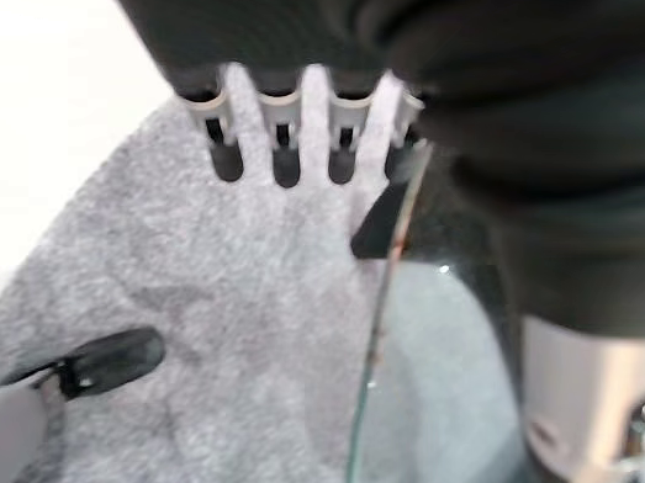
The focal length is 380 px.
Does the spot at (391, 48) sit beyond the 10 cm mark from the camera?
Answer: Nope.
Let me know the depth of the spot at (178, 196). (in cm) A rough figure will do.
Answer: It's 60 cm away.
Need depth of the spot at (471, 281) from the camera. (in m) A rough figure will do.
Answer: Its depth is about 0.28 m.
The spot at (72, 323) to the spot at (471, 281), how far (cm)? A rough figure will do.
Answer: That's roughly 51 cm.
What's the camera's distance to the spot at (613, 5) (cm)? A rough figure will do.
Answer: Roughly 4 cm.
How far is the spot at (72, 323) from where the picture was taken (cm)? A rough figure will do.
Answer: Roughly 50 cm from the viewpoint.
